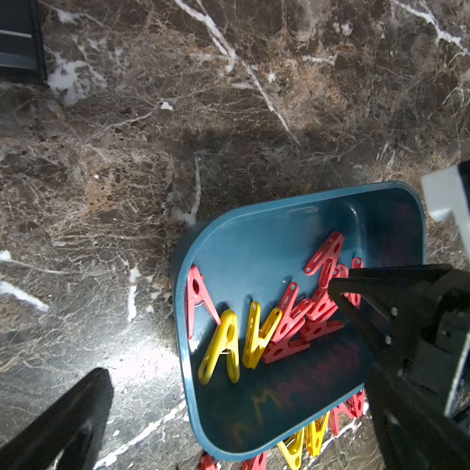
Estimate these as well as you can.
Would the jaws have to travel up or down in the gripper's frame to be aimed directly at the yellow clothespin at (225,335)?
Down

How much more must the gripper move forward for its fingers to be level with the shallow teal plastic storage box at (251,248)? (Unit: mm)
145 millimeters

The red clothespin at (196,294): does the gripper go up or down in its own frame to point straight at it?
Down

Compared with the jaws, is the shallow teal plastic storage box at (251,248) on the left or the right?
Right

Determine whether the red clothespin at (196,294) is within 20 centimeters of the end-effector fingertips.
Yep

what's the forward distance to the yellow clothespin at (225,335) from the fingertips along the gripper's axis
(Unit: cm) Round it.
10 centimeters

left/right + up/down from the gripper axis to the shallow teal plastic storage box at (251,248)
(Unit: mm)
14 millimeters right / 37 millimeters down

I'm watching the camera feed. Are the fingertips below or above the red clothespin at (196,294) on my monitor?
Below

